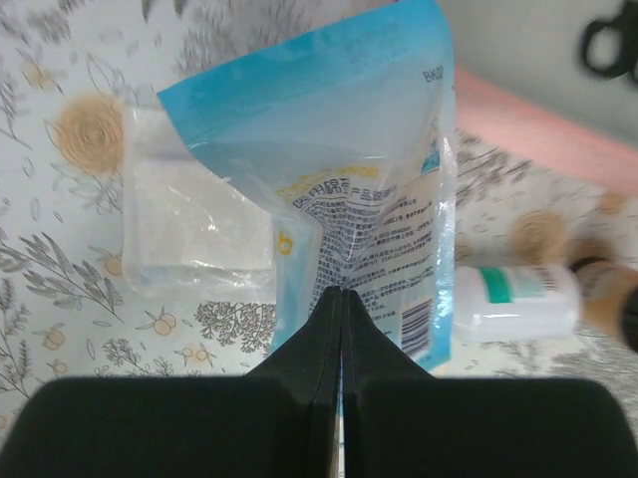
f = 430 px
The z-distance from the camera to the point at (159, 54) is 0.25 meters.
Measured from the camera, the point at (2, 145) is 0.26 meters away.
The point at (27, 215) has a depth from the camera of 0.27 meters.
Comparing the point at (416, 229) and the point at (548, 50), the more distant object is the point at (548, 50).
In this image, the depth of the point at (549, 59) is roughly 0.25 meters.
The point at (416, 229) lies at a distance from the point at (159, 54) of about 0.19 meters.
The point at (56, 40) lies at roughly 0.25 meters from the camera.
